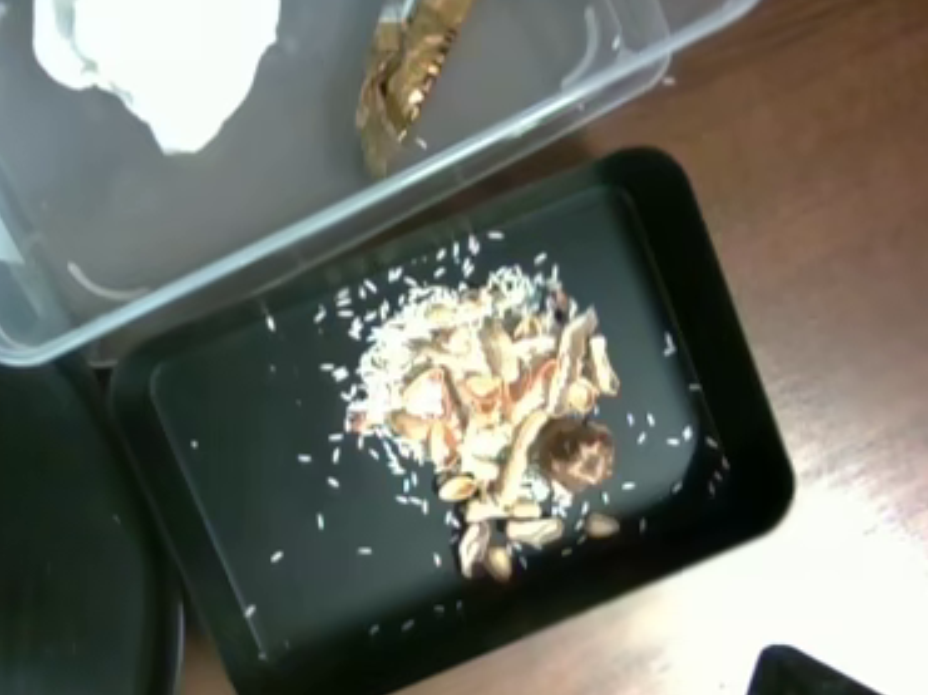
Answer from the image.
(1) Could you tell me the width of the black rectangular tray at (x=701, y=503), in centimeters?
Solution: 19.4 centimeters wide.
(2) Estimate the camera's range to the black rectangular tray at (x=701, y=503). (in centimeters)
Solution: Close to 40.3 centimeters.
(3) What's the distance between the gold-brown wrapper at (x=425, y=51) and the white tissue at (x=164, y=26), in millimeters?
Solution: Best guess: 112 millimeters.
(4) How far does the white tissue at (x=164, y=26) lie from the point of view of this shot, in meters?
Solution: Maybe 0.317 meters.
